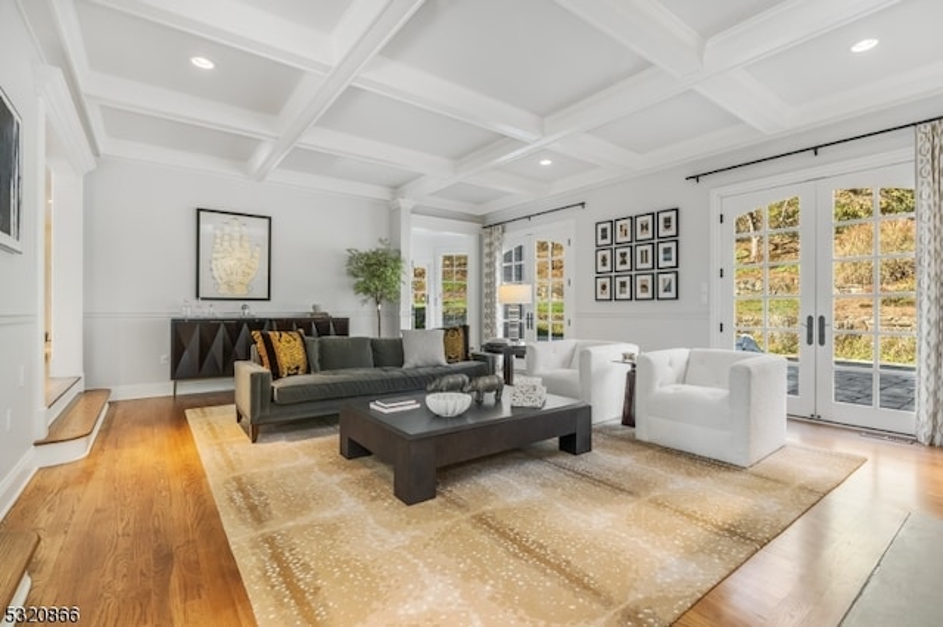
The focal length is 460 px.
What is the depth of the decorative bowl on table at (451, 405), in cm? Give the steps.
Edges: (424, 402), (471, 402)
True size ≈ 28.8 cm
Size in the image = 471 − 424 = 47 px
Distance = focal length × true size / size in the image = 460 × 28.8 / 47 = 281.9 cm
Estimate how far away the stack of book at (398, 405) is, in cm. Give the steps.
Edges: (369, 407), (420, 406)
True size ≈ 34.9 cm
Size in the image = √((420 − 369)² + (407 − 406)²) = 51 px
Distance = focal length × true size / size in the image = 460 × 34.9 / 51 = 314.8 cm
